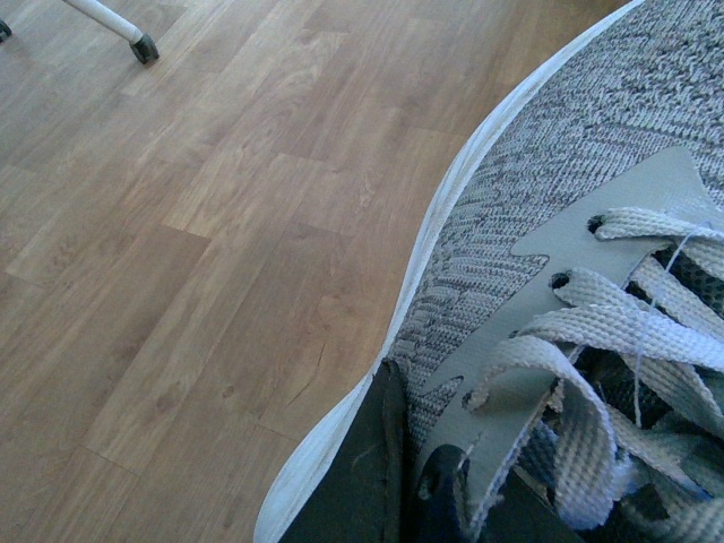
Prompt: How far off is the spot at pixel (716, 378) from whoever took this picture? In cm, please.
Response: From where the picture was taken, the spot at pixel (716, 378) is about 7 cm away.

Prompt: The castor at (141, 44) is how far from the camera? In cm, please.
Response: The castor at (141, 44) has a depth from the camera of 100 cm.

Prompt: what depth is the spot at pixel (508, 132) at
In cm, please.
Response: The picture puts the spot at pixel (508, 132) at a depth of 12 cm.

